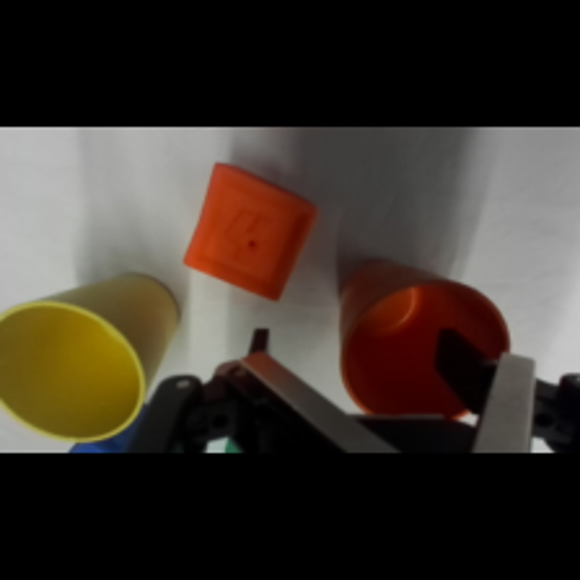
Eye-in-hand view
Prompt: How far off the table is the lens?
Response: 209 mm.

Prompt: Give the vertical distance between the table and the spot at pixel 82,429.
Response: 73 mm.

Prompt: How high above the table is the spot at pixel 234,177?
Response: 51 mm.

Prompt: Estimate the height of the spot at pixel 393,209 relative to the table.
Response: 0 mm.

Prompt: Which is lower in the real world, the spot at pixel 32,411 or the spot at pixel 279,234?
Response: The spot at pixel 279,234.

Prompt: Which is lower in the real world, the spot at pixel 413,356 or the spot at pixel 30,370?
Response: The spot at pixel 413,356.

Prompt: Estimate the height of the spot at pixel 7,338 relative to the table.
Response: 68 mm.

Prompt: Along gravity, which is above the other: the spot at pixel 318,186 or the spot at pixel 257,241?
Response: The spot at pixel 257,241.

